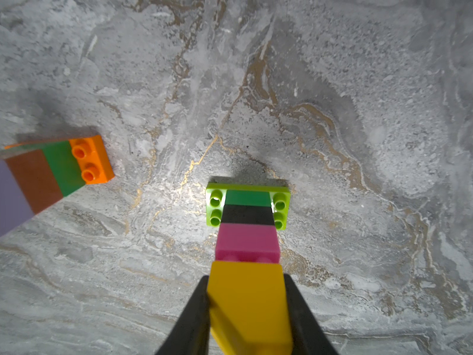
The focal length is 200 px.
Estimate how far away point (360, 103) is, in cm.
12.8
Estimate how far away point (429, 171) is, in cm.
14.6
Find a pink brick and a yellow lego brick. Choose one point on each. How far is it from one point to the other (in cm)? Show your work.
Pink brick: pixel (245, 242), depth: about 9.8 cm
Yellow lego brick: pixel (249, 317), depth: about 7.2 cm
Difference in the image plane: about 1.7 cm
Depth difference = 9.8 - 7.2 = 2.6 cm
Straight-line distance = sqrt(difference in the image plane^2 + depth difference^2) = sqrt(1.7^2 + 2.6^2) = 3.1 cm
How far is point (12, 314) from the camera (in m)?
0.200
